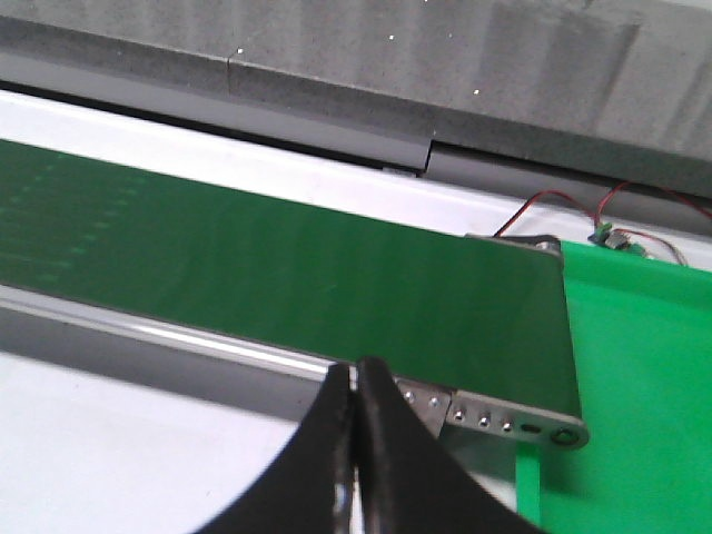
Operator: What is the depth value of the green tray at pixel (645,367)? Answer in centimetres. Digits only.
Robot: 44
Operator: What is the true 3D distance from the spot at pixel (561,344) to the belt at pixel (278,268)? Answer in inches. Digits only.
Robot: 8
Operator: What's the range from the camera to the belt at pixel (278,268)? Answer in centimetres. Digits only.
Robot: 38
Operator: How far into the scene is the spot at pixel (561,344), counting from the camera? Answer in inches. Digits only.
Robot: 14
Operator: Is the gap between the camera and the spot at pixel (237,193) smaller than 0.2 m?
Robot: No.
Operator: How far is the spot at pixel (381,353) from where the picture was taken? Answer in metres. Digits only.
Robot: 0.34
